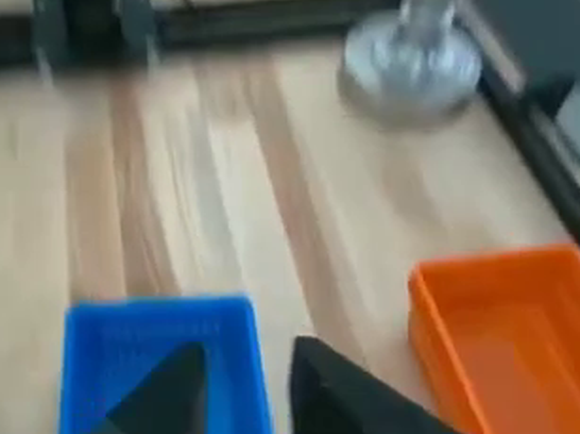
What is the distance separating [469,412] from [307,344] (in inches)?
11.36

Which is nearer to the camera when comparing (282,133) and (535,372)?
(535,372)

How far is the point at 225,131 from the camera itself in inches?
22.27

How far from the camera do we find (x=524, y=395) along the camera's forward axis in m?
0.430

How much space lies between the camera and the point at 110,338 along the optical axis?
38.4 cm

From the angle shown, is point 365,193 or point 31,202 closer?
point 31,202

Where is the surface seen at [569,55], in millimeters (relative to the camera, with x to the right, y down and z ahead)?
(265, -154, 657)

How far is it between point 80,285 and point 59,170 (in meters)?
0.121

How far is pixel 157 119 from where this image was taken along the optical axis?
56.4 cm

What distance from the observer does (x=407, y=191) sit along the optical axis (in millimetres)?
545

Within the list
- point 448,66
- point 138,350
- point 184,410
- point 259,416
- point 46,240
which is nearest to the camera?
point 184,410

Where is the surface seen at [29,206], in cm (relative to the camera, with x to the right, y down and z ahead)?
(-21.6, -0.9, 48.3)

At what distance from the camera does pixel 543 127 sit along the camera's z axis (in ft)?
1.959

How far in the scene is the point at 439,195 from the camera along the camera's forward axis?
0.546 m

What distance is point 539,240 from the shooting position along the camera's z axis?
0.528 metres

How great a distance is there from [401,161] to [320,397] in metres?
0.490

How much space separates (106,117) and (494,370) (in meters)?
0.385

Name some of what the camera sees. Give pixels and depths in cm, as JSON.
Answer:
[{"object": "blue basket", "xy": [231, 419], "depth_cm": 38.1}]
